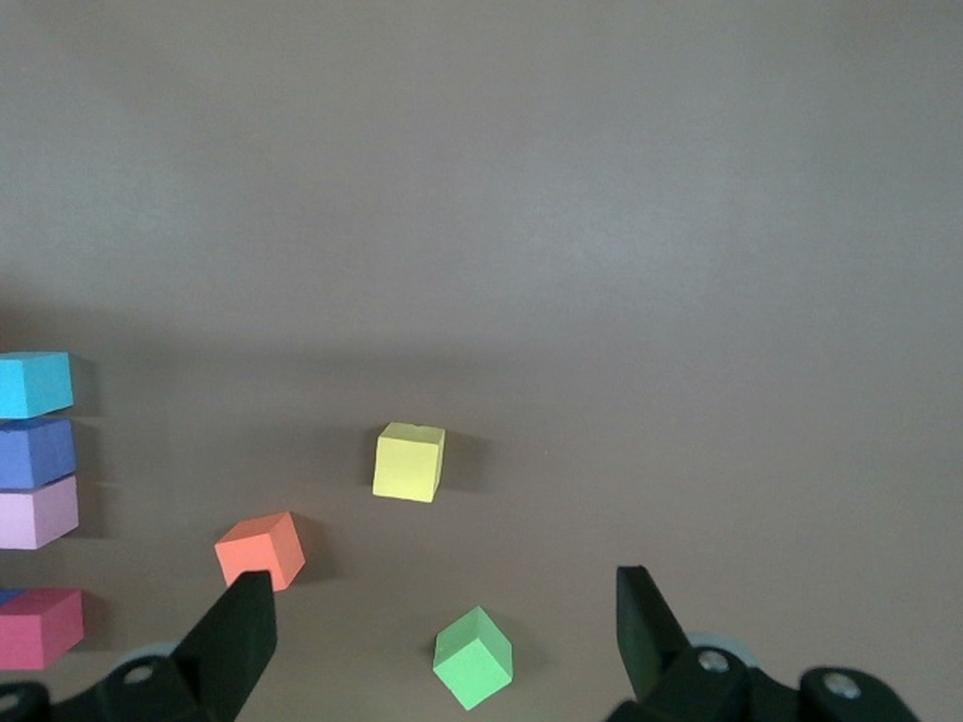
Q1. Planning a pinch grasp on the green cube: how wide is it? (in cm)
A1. 8.2

